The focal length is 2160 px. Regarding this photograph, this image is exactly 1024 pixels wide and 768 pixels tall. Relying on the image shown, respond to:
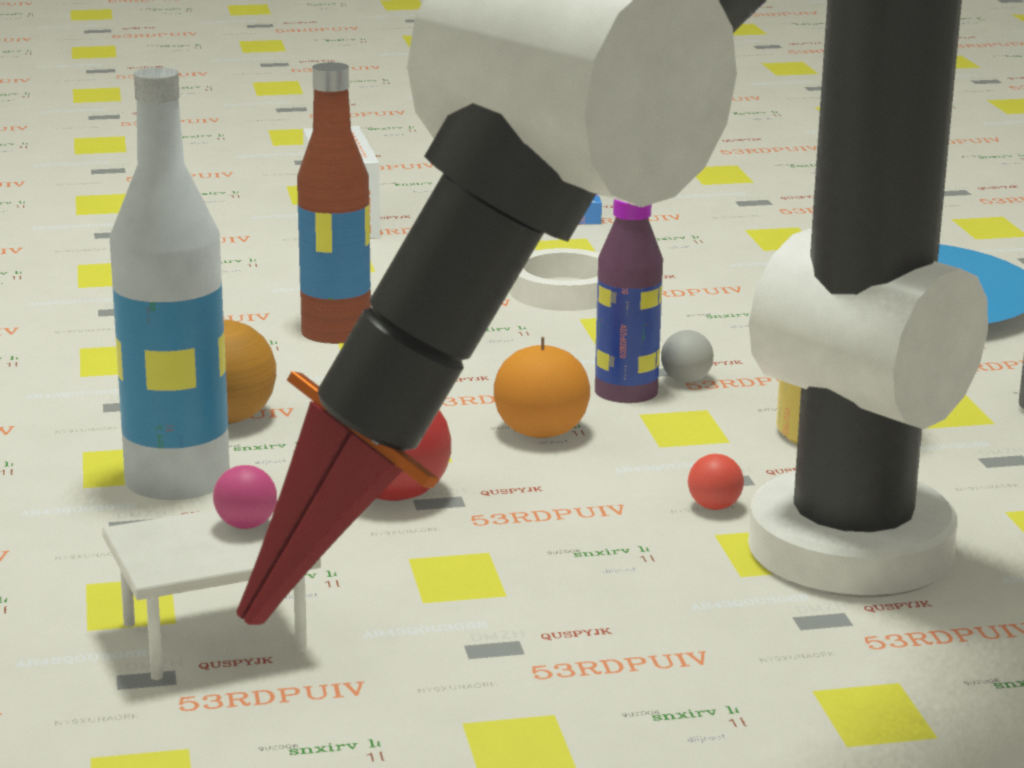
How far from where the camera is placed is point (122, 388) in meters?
1.528

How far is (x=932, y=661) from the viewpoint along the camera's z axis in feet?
4.396

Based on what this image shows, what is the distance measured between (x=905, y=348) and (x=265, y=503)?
0.408 metres

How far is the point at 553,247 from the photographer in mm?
2064

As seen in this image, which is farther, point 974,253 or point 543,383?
point 974,253

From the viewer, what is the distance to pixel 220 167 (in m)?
2.295

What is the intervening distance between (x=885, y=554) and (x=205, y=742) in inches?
18.01

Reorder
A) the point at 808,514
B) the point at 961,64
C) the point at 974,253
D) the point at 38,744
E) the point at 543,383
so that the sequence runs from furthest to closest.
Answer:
the point at 961,64 → the point at 974,253 → the point at 543,383 → the point at 808,514 → the point at 38,744

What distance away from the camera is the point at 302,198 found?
1.790 metres

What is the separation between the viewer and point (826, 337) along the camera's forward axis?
1.375 m

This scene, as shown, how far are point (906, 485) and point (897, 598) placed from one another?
75 mm

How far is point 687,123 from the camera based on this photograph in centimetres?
100.6

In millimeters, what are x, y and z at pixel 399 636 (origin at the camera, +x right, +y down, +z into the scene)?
(-71, 159, 1362)

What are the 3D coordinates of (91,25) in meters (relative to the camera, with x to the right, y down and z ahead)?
(-0.562, -0.479, 2.891)

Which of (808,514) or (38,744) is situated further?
(808,514)

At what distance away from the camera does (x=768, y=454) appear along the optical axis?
1626mm

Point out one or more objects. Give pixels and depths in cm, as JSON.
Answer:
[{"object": "ball", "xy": [245, 496], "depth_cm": 132.8}]

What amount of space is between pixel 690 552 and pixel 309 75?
1.335m
